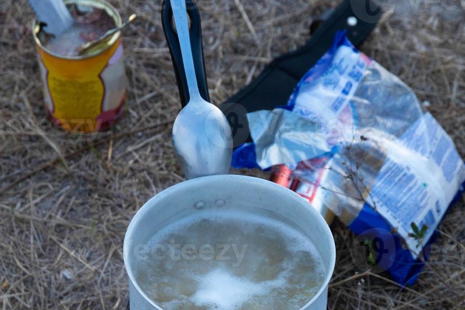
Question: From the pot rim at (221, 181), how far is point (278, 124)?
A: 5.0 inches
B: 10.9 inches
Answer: B: 10.9 inches

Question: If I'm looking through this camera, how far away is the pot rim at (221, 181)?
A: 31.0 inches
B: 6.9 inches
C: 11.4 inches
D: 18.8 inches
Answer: A: 31.0 inches

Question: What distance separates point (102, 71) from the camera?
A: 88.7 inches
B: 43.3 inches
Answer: B: 43.3 inches

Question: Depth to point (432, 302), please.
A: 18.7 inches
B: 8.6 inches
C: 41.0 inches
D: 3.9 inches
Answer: C: 41.0 inches

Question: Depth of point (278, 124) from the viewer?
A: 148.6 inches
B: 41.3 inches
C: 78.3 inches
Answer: B: 41.3 inches

